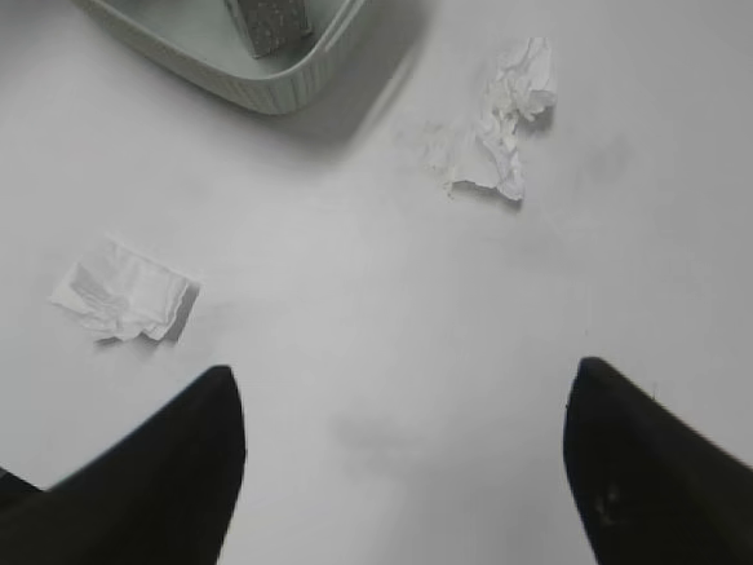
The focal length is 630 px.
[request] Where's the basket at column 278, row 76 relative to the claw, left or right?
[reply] left
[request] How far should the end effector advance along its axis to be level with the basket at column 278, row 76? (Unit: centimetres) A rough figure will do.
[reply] 21 cm
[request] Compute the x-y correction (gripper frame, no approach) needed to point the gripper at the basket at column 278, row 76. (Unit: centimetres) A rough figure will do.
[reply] left by 6 cm, then up by 4 cm
